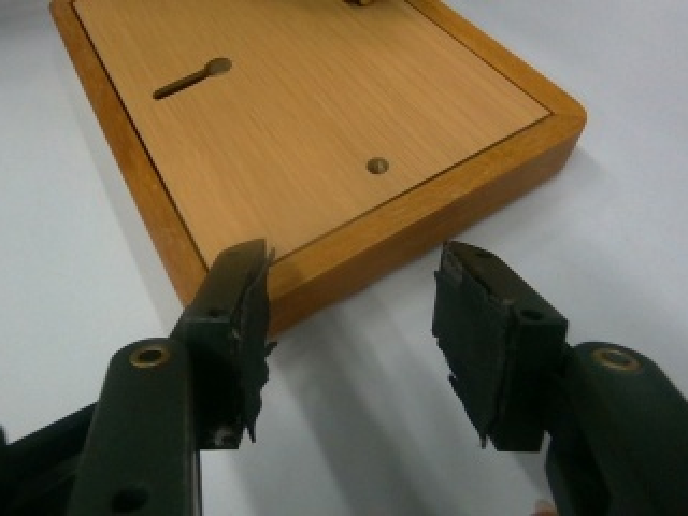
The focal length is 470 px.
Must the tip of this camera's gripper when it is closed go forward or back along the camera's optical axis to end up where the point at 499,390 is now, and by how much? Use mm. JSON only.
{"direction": "back", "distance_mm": 42}

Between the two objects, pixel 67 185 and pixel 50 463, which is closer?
pixel 50 463

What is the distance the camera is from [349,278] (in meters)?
0.123

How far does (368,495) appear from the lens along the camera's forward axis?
0.107m

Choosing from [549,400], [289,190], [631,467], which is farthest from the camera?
[289,190]

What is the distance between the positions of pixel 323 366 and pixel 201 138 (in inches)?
3.00

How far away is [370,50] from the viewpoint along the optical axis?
152mm

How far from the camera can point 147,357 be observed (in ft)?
0.222

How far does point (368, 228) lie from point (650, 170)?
9.4 centimetres

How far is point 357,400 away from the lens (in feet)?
0.388

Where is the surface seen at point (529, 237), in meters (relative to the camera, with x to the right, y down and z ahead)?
(0.053, -0.006, 0.139)

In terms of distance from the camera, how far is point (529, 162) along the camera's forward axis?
4.96 inches

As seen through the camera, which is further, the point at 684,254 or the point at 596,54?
the point at 596,54

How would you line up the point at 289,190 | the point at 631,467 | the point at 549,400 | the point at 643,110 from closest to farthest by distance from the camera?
the point at 631,467 < the point at 549,400 < the point at 289,190 < the point at 643,110

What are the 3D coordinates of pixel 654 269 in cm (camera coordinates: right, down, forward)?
(8.3, 0.3, 13.2)

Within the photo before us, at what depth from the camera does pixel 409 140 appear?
0.428 feet

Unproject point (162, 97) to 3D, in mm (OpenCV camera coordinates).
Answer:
(-61, -53, 151)

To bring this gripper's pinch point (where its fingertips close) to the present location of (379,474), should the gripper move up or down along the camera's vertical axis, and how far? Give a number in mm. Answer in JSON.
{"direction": "down", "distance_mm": 42}

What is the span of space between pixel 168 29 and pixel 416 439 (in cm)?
16.3

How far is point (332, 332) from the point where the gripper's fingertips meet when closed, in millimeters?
20

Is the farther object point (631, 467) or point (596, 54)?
point (596, 54)

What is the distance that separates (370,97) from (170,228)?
0.070 meters

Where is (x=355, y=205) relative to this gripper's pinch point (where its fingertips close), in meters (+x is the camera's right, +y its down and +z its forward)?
(0.003, -0.022, 0.008)

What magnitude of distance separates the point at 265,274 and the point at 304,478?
53 millimetres

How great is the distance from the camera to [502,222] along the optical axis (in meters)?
0.142

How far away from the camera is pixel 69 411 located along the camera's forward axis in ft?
0.390

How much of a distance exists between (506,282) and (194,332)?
0.165 feet
